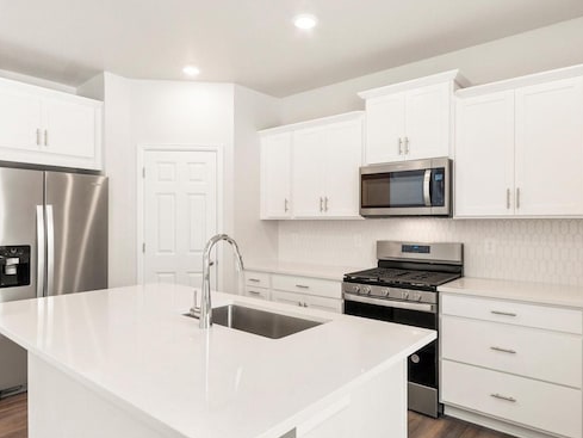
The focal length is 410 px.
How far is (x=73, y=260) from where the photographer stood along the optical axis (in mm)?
3507

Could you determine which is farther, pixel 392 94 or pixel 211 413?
pixel 392 94

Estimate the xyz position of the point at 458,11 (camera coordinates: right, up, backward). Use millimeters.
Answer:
(1082, 1343, -2639)

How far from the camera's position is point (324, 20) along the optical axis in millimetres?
2816

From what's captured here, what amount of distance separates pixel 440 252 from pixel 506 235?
500 mm

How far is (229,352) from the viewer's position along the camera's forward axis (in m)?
1.45

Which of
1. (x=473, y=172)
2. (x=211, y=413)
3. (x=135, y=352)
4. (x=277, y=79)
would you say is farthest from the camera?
(x=277, y=79)

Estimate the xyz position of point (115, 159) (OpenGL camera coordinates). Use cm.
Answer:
(-167, 56, -396)

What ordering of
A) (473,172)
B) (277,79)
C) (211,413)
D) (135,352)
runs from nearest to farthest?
(211,413) < (135,352) < (473,172) < (277,79)

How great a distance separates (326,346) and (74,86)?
408 cm

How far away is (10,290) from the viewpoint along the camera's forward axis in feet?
10.4

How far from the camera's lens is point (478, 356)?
259 centimetres

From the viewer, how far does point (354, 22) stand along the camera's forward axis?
2820 millimetres

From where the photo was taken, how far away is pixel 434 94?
119 inches

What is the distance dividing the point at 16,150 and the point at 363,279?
9.62 feet

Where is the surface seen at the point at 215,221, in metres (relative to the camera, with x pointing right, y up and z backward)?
(-0.76, -0.02, -4.15)

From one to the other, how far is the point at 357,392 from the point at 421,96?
242 centimetres

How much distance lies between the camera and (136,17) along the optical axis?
2.82 m

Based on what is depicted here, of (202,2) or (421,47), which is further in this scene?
(421,47)

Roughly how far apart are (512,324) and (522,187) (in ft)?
2.88

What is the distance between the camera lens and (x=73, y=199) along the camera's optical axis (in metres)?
3.52

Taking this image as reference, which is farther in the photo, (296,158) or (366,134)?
(296,158)

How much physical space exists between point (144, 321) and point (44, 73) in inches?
125
